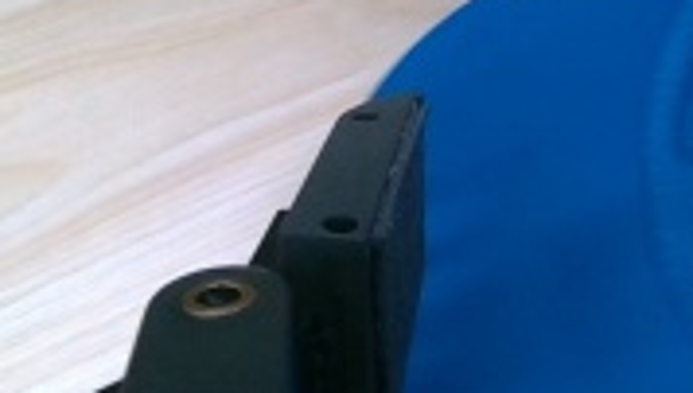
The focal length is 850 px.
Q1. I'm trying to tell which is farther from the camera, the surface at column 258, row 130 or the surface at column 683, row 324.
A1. the surface at column 258, row 130

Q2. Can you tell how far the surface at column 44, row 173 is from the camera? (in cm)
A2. 20.9 centimetres

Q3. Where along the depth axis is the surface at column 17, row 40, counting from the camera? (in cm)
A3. 23.2 centimetres

